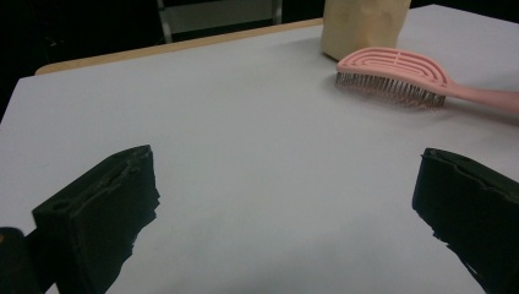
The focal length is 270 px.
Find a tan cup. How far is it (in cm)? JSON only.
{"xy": [362, 21], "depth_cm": 31.1}
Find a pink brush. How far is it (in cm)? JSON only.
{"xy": [393, 72], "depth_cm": 28.3}
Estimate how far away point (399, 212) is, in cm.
18.3
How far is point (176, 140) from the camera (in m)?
0.245
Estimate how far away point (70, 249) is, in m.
0.057
